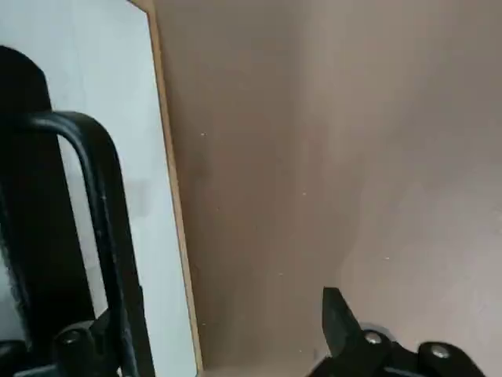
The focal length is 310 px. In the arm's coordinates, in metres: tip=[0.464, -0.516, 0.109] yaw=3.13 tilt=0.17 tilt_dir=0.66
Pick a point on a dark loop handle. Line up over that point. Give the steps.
Dark loop handle: pixel (103, 204)
Going straight down, the gripper lands at: (262, 222)
Offset right in the image ≈ -0.027 m
Offset up in the image ≈ 0.062 m
Image right, in the arm's axes = (cos(yaw), sin(yaw)) = (cos(3.13), sin(3.13)) = (-1.000, 0.012)
Image up, in the arm's axes = (-sin(yaw), cos(yaw)) = (-0.012, -1.000)
Move = offset right × image right + offset up × image up = -0.027 × (-1.000, 0.012) + 0.062 × (-0.012, -1.000) = (0.026, -0.062) m
Goal = tip + move = (0.464, -0.516) + (0.026, -0.062) = (0.490, -0.578) m
Length of the move = √(0.026² + (-0.062)²) = 0.067 m
Lined up to begin with (within 0.02 m)? 0.067 ≥ 0.02, so no
